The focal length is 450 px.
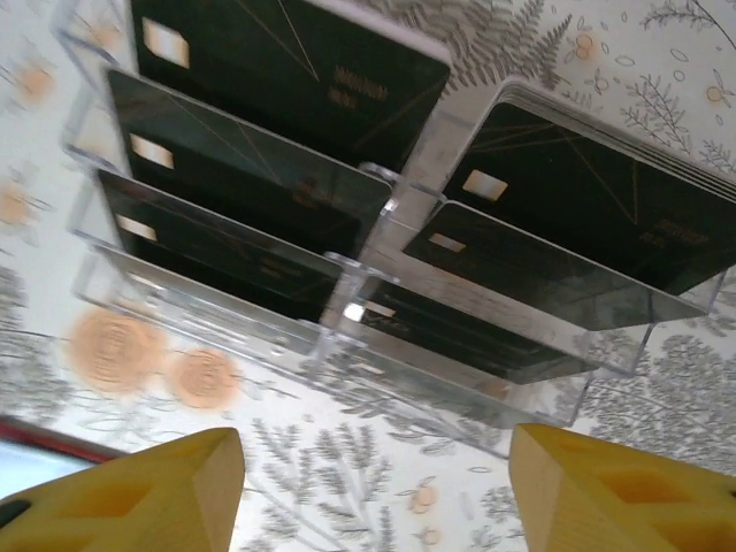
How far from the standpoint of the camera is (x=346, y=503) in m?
0.213

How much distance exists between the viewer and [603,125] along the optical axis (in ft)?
0.365

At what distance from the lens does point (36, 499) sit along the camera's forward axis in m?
0.064

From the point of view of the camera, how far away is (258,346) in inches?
8.30

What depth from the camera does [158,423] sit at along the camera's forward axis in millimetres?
205

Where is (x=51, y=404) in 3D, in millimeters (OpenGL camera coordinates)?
(-144, -58, -200)

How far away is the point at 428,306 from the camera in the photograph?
154mm

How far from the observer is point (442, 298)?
8.64 inches

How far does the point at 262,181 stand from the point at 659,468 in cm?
12.0

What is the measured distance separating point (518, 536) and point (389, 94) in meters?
0.218

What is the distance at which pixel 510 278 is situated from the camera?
0.516 feet

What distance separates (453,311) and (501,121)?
6.4 centimetres

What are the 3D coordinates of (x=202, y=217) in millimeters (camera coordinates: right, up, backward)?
(-54, 18, -143)

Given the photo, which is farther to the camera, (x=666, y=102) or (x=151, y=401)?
(x=666, y=102)

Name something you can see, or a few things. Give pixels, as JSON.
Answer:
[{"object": "clear slotted rack", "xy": [380, 242]}]

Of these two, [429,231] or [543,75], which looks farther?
[543,75]

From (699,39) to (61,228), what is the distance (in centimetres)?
34.1

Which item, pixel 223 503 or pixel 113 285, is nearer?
pixel 223 503
